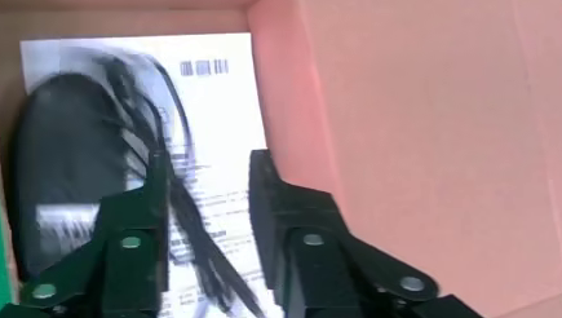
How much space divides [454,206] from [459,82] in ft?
0.279

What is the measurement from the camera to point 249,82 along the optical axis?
37.1 centimetres

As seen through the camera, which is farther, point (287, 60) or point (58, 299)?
point (287, 60)

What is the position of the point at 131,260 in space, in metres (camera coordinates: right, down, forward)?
(-0.027, 0.018, 0.098)

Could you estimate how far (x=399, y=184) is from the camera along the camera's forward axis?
355 mm

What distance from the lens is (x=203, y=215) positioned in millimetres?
334

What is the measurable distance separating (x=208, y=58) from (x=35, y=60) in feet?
0.358

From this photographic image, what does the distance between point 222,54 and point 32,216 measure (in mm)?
159

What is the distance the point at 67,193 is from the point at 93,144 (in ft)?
0.103

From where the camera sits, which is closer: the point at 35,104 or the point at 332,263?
the point at 332,263

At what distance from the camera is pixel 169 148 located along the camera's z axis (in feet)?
1.083

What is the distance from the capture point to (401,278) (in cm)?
10.5

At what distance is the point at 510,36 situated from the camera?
439mm

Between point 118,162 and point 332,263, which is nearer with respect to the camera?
point 332,263

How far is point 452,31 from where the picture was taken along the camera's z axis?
0.406m

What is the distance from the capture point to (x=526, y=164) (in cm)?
42.0

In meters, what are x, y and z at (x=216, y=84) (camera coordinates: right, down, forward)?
(-0.042, -0.047, 0.357)
